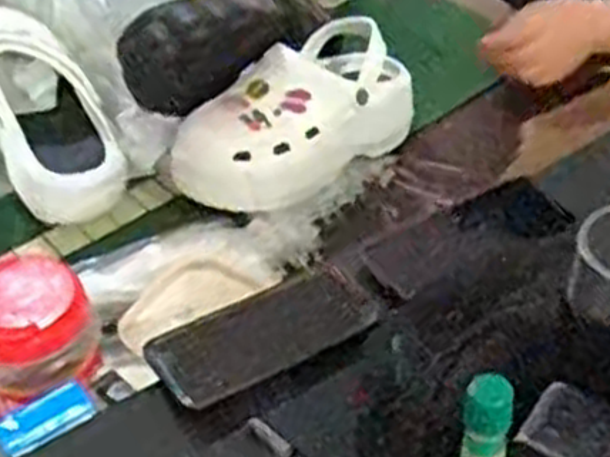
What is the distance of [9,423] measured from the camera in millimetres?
705

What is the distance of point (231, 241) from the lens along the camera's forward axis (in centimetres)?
90.2

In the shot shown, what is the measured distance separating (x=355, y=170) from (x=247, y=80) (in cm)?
13.5

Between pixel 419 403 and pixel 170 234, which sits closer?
pixel 419 403

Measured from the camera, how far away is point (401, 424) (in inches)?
25.72

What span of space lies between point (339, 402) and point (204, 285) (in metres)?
0.209

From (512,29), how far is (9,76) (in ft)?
1.616

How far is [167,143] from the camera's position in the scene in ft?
3.148

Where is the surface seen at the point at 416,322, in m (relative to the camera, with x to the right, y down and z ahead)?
(0.075, 0.063, 0.701)

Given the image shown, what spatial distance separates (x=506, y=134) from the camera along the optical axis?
1.083 m

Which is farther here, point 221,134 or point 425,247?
point 221,134

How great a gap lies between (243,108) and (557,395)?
492 millimetres

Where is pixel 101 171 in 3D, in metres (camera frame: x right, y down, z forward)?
(-0.184, -0.052, 0.965)

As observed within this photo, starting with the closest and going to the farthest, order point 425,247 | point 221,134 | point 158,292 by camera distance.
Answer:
1. point 425,247
2. point 158,292
3. point 221,134

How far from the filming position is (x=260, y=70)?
3.173ft

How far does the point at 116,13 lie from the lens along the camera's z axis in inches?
41.56

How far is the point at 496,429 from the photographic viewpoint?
0.474 metres

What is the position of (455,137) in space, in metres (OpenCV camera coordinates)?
(0.153, -0.093, 1.070)

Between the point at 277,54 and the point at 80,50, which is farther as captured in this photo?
the point at 80,50

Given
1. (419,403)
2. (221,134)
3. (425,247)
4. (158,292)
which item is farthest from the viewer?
(221,134)

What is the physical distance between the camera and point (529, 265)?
0.681 metres

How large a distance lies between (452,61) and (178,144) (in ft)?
1.658

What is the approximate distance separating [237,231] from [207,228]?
37 mm
